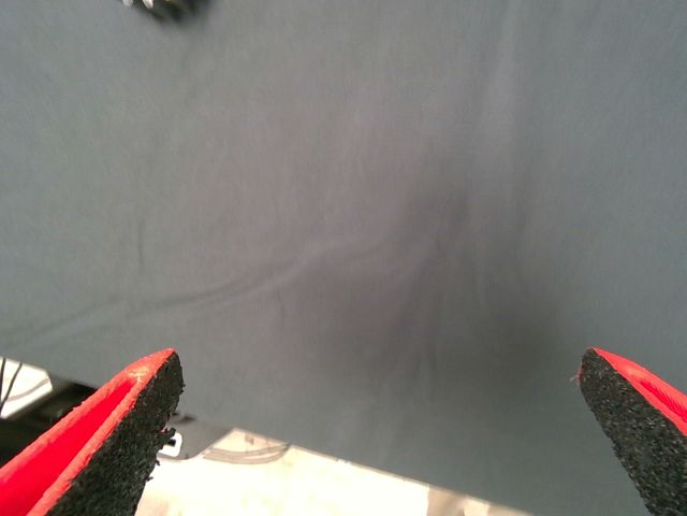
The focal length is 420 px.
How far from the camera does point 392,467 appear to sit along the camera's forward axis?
0.249 meters

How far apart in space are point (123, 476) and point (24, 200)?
19.0 centimetres

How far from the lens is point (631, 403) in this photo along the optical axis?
0.080 meters

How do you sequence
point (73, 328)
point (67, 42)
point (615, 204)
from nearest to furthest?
point (67, 42), point (615, 204), point (73, 328)

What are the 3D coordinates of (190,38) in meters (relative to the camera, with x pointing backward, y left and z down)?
(-0.178, 0.068, -0.099)

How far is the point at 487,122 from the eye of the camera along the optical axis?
0.188 meters

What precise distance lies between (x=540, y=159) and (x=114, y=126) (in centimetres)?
19.9

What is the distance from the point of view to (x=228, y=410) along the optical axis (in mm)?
239

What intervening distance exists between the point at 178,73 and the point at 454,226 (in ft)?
0.477

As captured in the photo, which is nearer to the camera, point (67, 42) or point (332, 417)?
point (67, 42)

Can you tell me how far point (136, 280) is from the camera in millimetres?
214

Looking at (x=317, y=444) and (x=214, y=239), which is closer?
(x=214, y=239)

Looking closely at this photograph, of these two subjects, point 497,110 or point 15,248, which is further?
point 15,248

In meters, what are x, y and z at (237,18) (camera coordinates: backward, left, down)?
(-0.176, 0.047, -0.106)

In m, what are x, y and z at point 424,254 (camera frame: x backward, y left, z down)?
(-0.208, -0.039, -0.006)

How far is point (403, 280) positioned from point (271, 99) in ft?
0.351

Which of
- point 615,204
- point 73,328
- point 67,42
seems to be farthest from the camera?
point 73,328

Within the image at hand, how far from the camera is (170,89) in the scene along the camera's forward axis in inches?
7.28

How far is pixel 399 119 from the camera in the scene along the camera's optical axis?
18.9 cm

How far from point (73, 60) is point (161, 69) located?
3.9 centimetres

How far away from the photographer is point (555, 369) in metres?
0.227

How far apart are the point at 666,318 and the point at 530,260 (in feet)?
0.272

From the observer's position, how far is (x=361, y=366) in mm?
229
